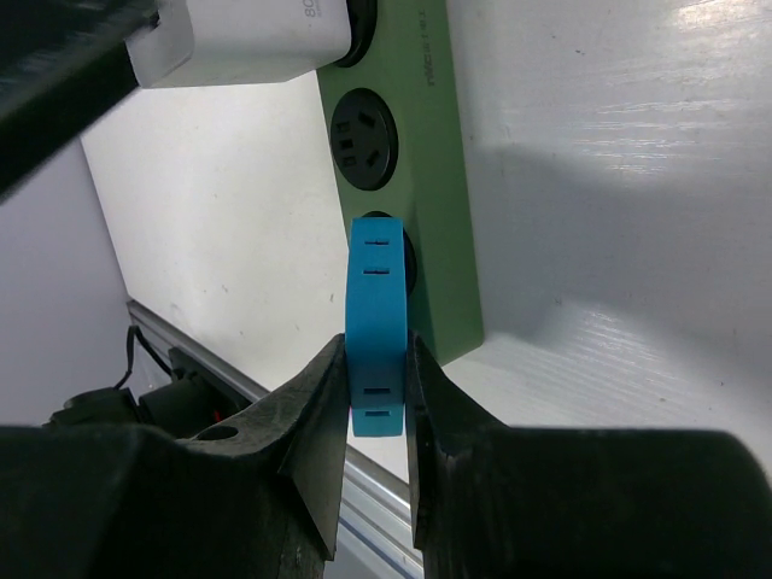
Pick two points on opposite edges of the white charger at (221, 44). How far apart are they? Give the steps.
Actual size: about 7.3 cm
Opposite edges: (127, 44), (351, 44)
Size in the image = 351 - 127 = 224 px
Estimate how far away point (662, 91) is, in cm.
12.6
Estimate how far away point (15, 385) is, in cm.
63.8
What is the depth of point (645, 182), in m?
0.136
